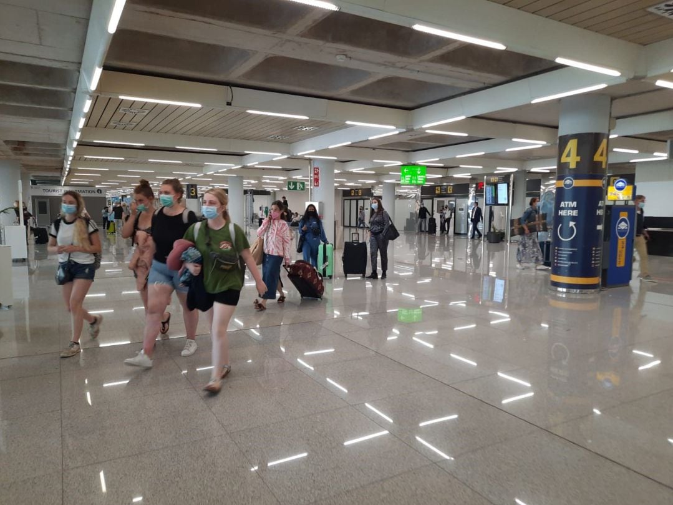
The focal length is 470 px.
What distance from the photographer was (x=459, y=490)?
2.57 meters

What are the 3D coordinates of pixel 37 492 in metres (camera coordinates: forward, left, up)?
(2.52, 1.61, -1.29)

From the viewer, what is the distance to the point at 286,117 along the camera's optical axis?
10.3 metres

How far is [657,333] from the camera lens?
5929mm

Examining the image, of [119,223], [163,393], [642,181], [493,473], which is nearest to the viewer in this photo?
[493,473]

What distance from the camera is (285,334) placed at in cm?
574

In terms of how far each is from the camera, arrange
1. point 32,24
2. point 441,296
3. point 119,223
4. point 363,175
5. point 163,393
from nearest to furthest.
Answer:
point 163,393, point 32,24, point 441,296, point 363,175, point 119,223

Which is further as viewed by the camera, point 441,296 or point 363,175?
point 363,175

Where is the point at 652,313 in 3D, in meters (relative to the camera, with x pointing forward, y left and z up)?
(7.14, -4.81, -0.92)

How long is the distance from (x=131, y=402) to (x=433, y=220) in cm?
2972

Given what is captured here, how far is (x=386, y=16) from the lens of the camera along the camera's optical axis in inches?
179

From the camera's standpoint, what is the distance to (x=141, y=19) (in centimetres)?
562

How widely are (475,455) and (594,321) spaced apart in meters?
4.57

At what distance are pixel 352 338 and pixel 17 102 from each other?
7938 mm

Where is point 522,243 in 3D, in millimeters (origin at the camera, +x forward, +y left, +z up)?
(13324, -5289, 248)

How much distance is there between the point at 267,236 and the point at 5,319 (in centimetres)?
381

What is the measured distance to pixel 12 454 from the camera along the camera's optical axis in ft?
9.57

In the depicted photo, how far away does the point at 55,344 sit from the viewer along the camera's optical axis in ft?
17.1

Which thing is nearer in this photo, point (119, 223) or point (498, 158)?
point (498, 158)

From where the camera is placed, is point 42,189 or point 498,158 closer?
point 498,158

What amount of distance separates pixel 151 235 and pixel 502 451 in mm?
3621

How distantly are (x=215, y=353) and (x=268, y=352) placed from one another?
1.12 meters

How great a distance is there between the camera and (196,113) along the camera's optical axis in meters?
10.7
